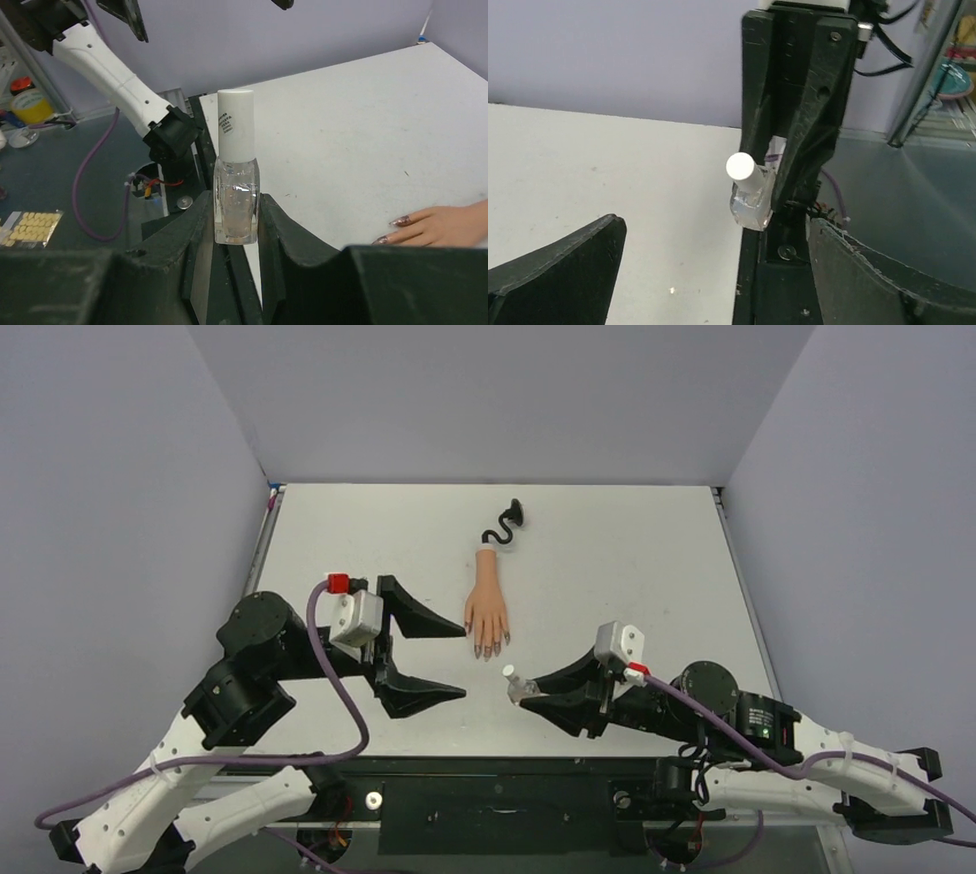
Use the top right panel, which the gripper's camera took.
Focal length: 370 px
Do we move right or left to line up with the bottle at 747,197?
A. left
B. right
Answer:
B
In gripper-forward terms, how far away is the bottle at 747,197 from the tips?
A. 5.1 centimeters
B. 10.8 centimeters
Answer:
A
